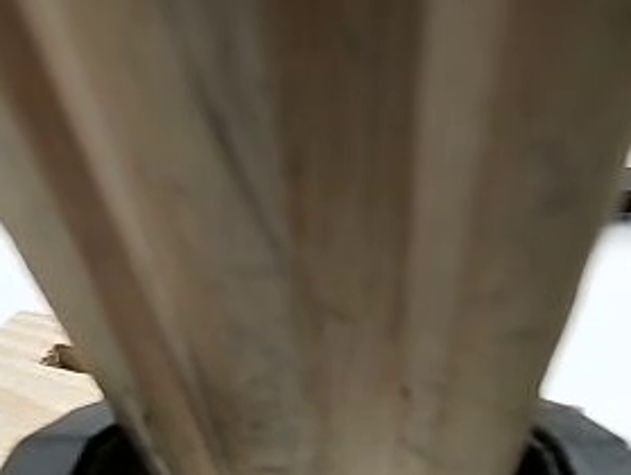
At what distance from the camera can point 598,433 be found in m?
0.07

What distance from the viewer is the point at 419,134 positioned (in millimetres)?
44

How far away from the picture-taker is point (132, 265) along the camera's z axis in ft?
0.17

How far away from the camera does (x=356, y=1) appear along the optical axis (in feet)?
0.13

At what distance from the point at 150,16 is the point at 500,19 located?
0.063ft

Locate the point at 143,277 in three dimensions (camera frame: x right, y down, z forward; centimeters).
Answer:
(-1.3, 0.3, 5.3)

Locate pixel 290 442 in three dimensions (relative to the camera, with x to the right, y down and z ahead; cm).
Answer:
(-0.2, 1.9, 6.1)

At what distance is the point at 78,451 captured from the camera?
0.07m

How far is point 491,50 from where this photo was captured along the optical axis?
4.1 centimetres

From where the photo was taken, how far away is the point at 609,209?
0.05m

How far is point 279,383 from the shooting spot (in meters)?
0.06

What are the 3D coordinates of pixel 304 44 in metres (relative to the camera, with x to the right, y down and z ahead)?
(-0.001, -0.011, 0.041)

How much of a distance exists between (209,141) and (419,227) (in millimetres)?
15

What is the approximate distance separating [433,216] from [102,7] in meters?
0.02

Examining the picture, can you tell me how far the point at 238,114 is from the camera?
4.3cm
